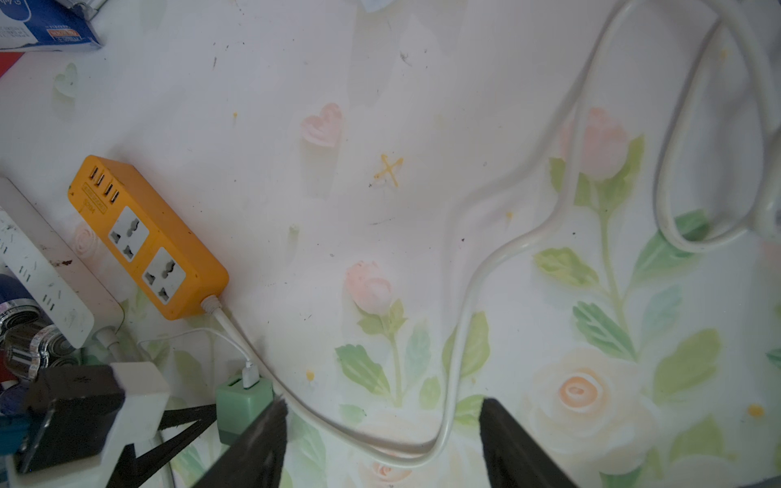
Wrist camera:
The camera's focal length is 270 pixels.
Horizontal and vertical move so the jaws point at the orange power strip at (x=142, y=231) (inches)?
8 inches to the left / 0 inches up.

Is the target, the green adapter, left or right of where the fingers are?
Left.

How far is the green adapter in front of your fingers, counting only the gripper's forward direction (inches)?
3 inches.

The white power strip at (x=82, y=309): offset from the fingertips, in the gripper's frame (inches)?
11 inches to the left / 3 inches down / 6 inches forward.

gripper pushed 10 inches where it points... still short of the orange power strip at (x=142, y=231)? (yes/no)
No.

